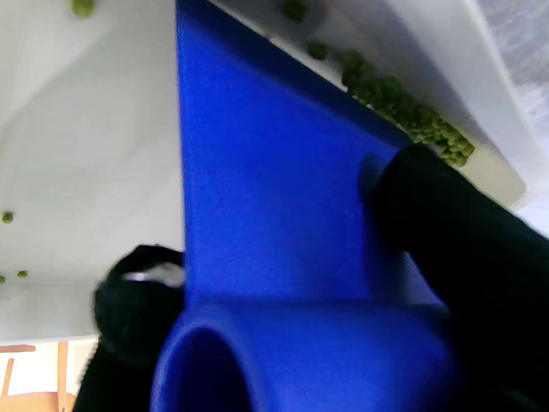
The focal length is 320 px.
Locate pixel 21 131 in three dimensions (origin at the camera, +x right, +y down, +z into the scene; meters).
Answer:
(-0.089, -0.026, 0.111)

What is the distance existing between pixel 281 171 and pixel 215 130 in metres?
0.02

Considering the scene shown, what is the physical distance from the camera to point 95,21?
0.09m

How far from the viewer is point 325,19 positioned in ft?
0.31

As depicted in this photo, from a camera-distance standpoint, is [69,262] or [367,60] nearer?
[367,60]

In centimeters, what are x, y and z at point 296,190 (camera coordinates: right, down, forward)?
(0.5, -0.4, 7.4)

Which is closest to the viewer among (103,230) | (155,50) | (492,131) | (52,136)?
(155,50)

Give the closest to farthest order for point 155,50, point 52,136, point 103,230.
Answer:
point 155,50 → point 52,136 → point 103,230

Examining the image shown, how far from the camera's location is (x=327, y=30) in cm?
9.9

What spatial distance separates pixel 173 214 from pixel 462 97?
15.0 centimetres

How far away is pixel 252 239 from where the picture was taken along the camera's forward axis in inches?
2.38

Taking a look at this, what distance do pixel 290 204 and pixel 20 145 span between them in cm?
10.9

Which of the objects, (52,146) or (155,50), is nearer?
(155,50)

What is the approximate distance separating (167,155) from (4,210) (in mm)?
84

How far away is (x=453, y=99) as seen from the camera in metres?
0.13

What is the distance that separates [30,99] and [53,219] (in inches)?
3.21

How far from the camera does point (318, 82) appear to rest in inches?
4.04

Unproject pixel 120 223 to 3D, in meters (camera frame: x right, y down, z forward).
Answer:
(-0.087, 0.010, 0.181)

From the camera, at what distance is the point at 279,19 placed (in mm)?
93

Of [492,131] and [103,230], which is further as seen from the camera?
[103,230]

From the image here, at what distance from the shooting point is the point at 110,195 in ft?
0.51

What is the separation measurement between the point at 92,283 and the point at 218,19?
23.4 cm

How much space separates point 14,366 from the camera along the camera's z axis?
0.38 m
